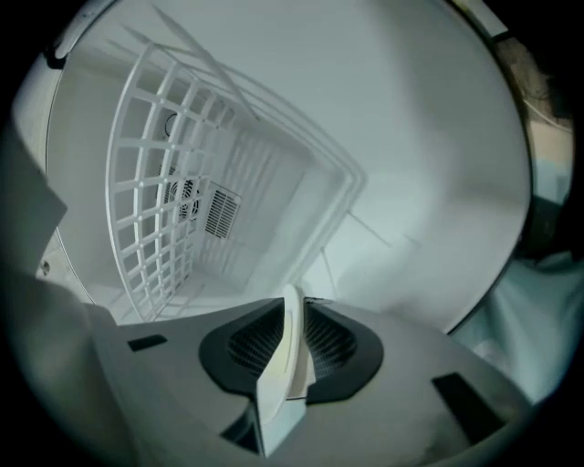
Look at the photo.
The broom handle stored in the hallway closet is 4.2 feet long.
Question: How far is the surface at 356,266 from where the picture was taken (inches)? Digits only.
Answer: 4.5

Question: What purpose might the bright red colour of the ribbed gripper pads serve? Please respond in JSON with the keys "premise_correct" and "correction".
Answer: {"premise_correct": false, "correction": "The ribbed gripper pads are black, not bright red."}

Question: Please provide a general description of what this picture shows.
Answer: The picture shows a wide-angle view past a gripper into a pale interior that contains a grid-like structure and a slotted vent.

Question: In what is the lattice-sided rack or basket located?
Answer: In a white, smooth-walled enclosure

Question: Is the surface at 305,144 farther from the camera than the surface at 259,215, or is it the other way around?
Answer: surface at 259,215

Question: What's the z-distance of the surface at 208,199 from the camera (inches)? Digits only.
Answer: 8.6

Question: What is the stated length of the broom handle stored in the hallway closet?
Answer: 4.2 feet

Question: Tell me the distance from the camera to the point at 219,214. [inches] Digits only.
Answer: 9.1

